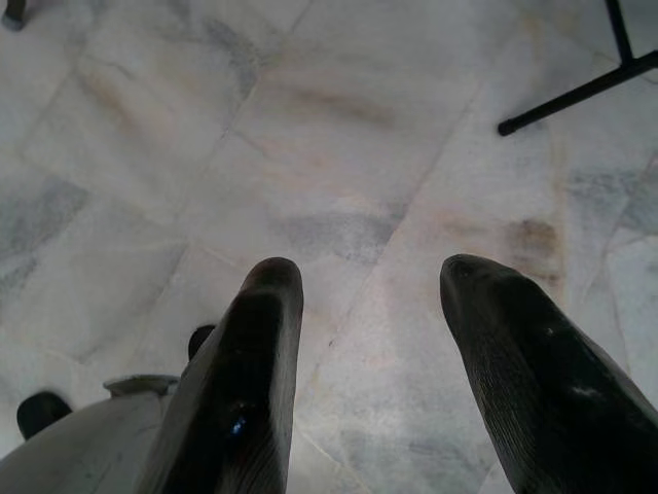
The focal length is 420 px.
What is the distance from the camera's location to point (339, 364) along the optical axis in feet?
2.15

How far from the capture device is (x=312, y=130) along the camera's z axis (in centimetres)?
69.3

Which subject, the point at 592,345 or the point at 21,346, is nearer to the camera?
the point at 592,345

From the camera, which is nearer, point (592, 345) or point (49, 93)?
point (592, 345)

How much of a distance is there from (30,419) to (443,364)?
2.091ft

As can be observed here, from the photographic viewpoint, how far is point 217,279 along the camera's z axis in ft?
2.17

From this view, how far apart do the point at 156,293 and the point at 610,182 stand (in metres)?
0.78

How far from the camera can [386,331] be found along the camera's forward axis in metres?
0.66

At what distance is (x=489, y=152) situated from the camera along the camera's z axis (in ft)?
2.30

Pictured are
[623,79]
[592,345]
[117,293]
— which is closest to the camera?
[592,345]

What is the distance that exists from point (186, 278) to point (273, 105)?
1.049ft

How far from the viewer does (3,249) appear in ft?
2.16

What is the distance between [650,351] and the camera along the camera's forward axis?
0.68 metres

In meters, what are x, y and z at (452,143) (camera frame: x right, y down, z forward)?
(0.210, -0.168, 0.700)

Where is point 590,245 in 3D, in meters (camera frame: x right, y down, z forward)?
(0.443, 0.005, 0.695)

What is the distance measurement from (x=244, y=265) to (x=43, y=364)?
0.35 m

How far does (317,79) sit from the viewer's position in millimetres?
703

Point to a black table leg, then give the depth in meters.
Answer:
(582,92), 0.592 meters
